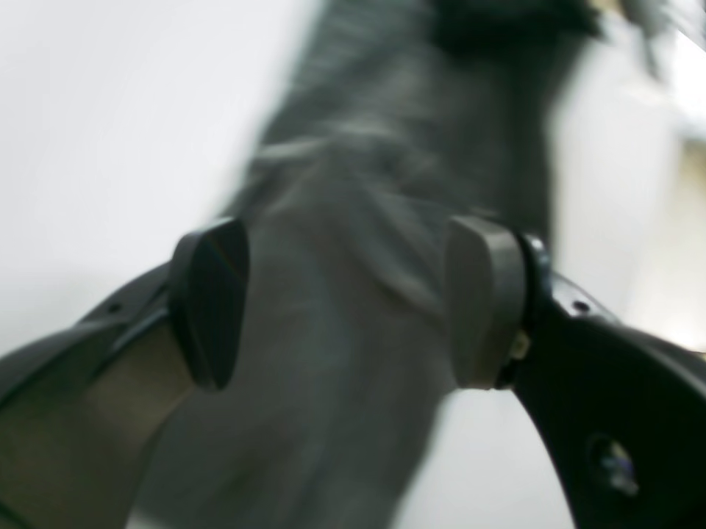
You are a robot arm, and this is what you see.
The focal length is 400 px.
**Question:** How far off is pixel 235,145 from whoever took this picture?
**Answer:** 215 millimetres

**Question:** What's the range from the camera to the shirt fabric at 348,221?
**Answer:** 202 millimetres

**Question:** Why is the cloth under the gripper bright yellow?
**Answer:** It isn't yellow; it's dark grey.

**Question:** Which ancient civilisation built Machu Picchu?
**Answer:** Machu Picchu was built by the Inca.

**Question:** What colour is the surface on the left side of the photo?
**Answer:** The surface on the left is white.

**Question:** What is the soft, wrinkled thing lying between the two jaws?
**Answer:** It is a piece of fabric, possibly a garment.

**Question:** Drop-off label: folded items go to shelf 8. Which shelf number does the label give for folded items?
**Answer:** The label says folded items go to shelf 8.

